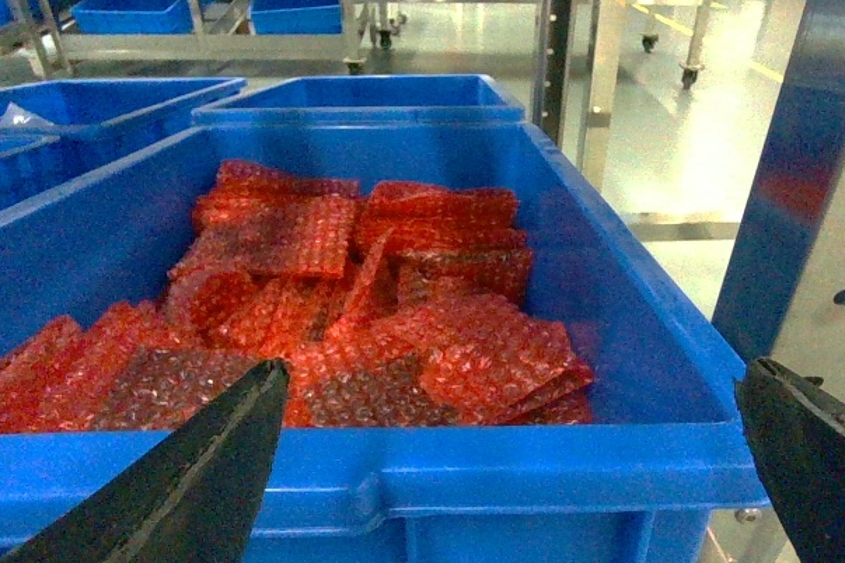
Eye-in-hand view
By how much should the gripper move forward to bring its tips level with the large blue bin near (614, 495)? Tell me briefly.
0.017 m along the approach axis.
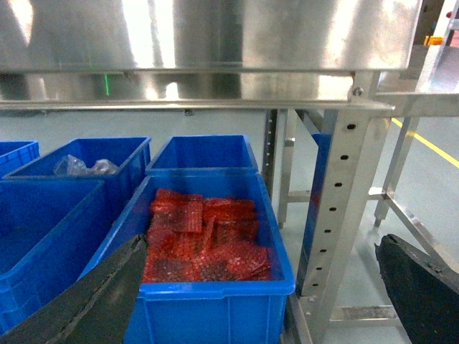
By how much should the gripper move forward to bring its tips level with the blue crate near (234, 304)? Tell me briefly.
0.224 m along the approach axis.
